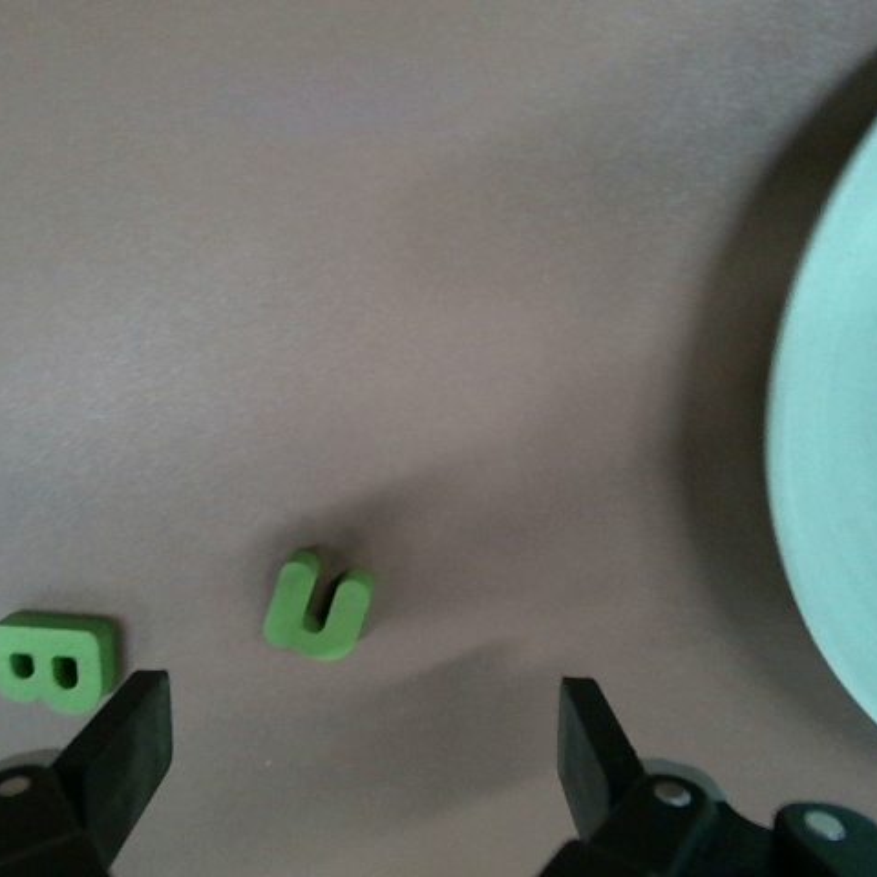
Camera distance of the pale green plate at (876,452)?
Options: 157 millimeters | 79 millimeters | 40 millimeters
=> 157 millimeters
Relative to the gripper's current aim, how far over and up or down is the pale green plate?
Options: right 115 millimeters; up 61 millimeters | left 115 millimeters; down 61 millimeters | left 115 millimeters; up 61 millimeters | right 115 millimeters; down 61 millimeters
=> right 115 millimeters; up 61 millimeters
